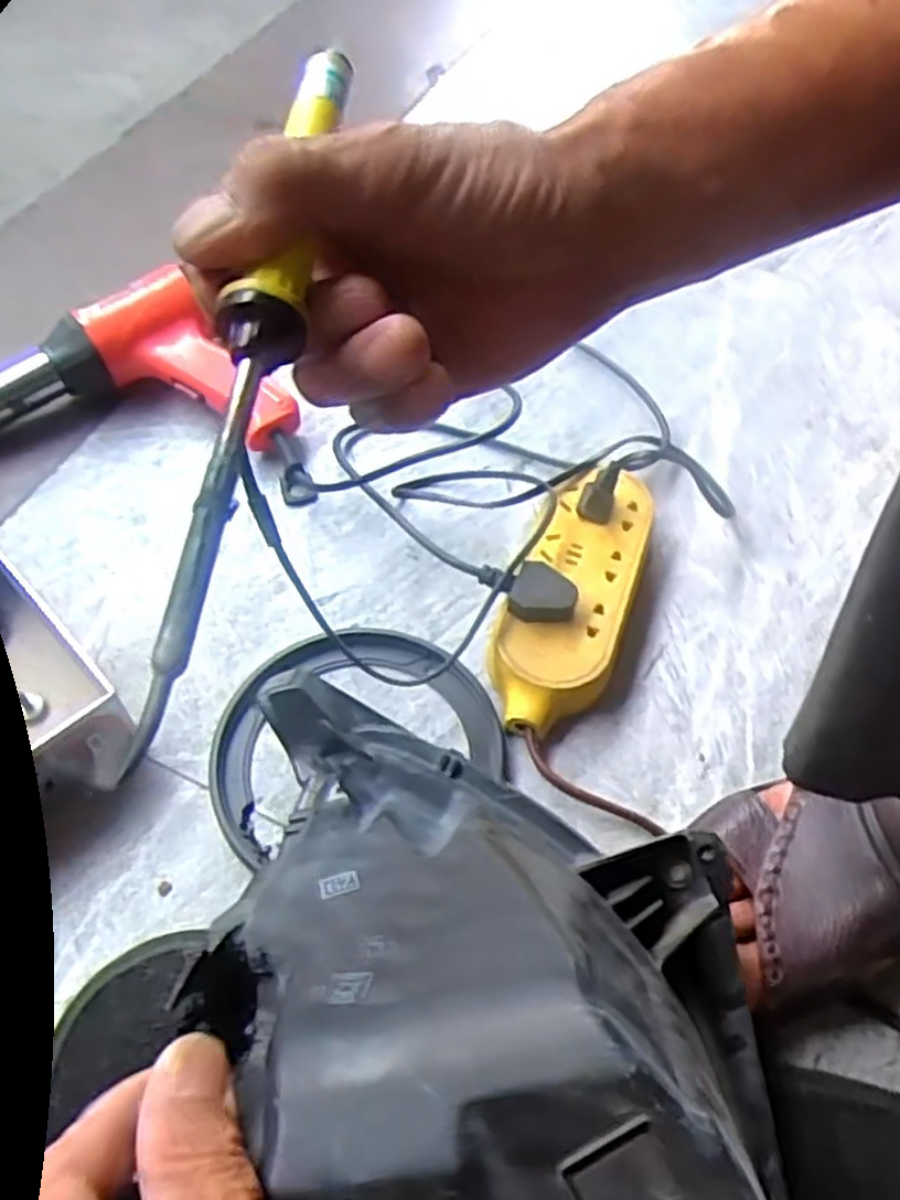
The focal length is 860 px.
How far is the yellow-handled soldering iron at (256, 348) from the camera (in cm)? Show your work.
Edge pixels: (339, 53), (122, 777)
Actual size parallel to the image plane ≈ 19.0 cm
Apparent size = √((339 − 122)² + (777 − 53)²) = 756 px
Distance from the camera = focal length × actual size / apparent size = 860 × 19.0 / 756 = 21.6 cm
